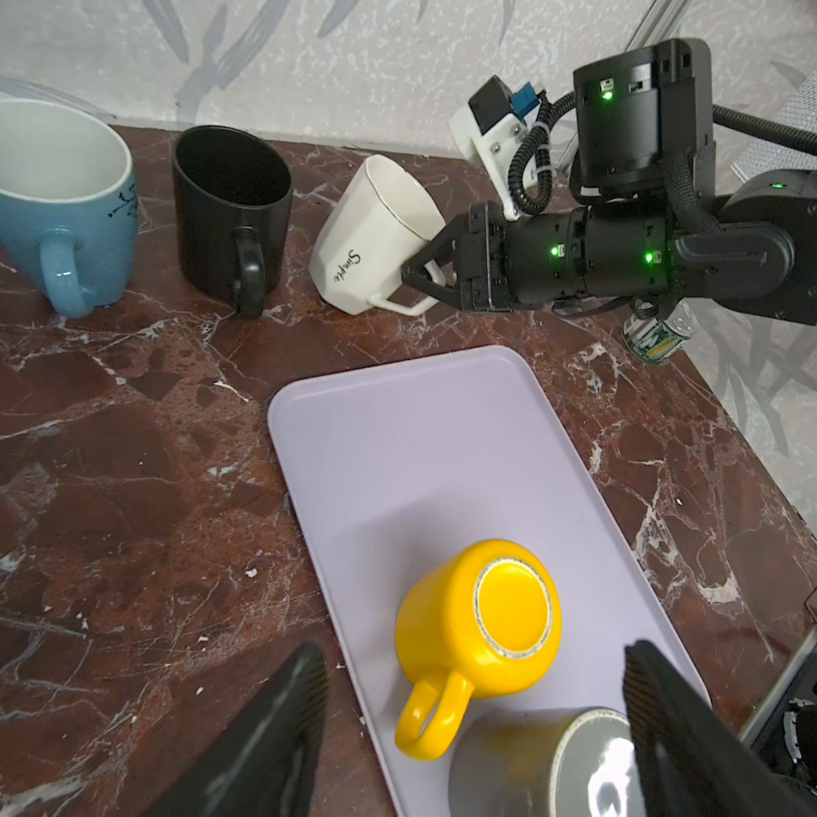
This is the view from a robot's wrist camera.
If the base-up grey mug at [549, 761] and the white mug at [385, 219] swapped places, which way would the base-up grey mug at [549, 761] have to move across the image, right or left?
Left
From the wrist camera's view, on which side of the gripper, right or left, could another object sit while sharing the white mug at [385, 219]'s side?
Left
Using a depth slice that isolates whichever of the white mug at [385, 219] and the base-up grey mug at [549, 761] is nearer, would the slice exclude the base-up grey mug at [549, 761]?
No
In 'the white mug at [385, 219] is ___ the camera than the base-up grey mug at [549, 761]', which phrase, farther from or closer to, would make the sentence right?
Farther from
